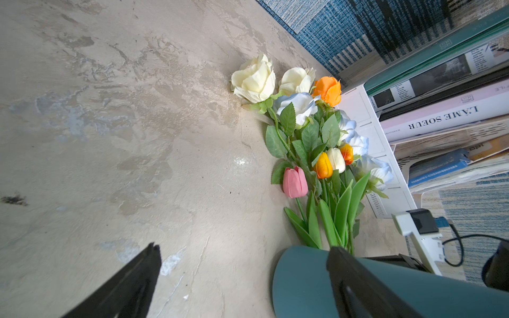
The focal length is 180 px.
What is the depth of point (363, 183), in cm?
34.9
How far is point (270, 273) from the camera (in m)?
0.231
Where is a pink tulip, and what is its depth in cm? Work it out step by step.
Pixel: (294, 178)
Edges: (283, 184), (306, 180)
Size in the image = √((306 - 283)² + (184 - 180)²) = 23 px
Physical size ≈ 3.4 cm
Depth = focal length × physical size / size in the image = 180 × 3.4 / 23 = 26.6 cm
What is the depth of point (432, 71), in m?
0.346
